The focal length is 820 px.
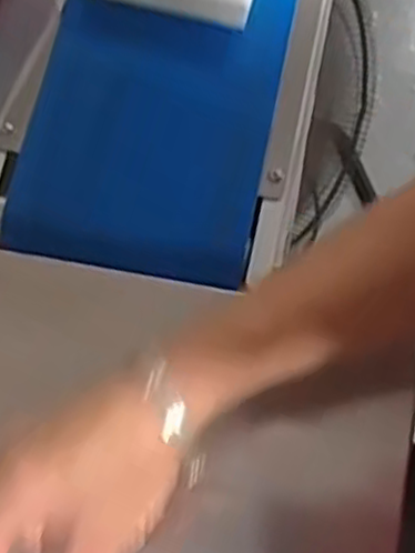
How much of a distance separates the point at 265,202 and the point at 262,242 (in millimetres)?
26

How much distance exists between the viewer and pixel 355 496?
838 mm

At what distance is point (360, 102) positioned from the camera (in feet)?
4.727

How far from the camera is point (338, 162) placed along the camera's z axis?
4.886 ft

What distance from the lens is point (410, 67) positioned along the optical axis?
61.34 inches

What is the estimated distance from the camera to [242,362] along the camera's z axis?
1.164 feet

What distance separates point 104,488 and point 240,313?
13.1 centimetres

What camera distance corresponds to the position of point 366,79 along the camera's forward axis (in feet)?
4.635

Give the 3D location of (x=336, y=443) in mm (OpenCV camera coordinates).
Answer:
(131, 169, 810)

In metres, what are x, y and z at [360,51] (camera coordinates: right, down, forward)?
(0.252, -0.366, 1.361)

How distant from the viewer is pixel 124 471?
1.168ft

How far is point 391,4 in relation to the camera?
155.8 cm

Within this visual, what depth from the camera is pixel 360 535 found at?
851 millimetres

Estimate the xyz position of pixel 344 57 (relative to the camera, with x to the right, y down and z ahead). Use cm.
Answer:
(22.7, -35.7, 136.2)

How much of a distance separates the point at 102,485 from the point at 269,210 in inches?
9.30

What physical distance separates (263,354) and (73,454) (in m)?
0.093

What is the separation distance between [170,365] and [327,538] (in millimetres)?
578
